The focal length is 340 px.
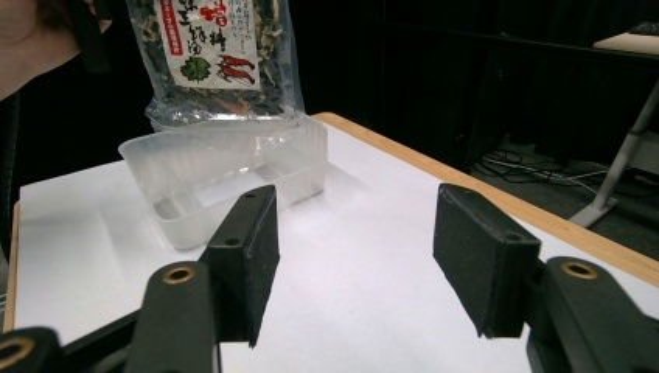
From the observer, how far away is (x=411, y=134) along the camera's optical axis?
184.2cm

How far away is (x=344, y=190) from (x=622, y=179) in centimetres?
192.6

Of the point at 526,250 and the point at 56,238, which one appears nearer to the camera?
the point at 526,250

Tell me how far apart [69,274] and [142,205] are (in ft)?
0.41

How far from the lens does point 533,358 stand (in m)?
0.07

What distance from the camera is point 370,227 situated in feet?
1.35

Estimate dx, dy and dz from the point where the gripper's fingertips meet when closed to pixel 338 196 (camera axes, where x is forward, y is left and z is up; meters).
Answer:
(0.357, -0.004, -0.008)

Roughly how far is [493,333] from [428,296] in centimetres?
26.8

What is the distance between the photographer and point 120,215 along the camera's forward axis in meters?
0.44

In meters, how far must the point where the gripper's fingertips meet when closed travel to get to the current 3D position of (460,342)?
0.23

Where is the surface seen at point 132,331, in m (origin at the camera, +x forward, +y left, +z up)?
(0.063, 0.037, -0.027)

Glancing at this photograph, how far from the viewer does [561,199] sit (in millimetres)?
1615

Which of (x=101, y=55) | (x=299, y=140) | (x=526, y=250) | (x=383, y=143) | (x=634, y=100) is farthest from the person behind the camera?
(x=634, y=100)

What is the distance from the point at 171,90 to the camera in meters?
0.39

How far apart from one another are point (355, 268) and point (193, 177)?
27.3 centimetres

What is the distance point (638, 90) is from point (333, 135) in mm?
1779

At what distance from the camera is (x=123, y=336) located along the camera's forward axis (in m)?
0.06

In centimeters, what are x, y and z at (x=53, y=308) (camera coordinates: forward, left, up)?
(31.8, 26.1, -11.6)

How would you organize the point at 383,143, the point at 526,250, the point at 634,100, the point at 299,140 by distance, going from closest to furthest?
the point at 526,250
the point at 299,140
the point at 383,143
the point at 634,100

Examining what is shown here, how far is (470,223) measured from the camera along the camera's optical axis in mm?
81

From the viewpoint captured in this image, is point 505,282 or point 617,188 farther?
point 617,188

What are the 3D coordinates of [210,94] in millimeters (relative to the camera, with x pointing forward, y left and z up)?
(384, 135, 105)

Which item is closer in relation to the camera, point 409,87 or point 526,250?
point 526,250

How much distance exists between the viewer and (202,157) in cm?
47.9

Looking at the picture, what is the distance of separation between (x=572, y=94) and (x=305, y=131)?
73.52 inches

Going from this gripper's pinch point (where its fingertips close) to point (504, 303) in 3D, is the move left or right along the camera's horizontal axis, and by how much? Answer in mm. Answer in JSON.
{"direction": "right", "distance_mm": 28}

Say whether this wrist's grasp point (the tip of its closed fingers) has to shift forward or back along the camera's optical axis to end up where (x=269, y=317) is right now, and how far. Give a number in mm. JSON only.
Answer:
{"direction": "forward", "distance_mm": 194}
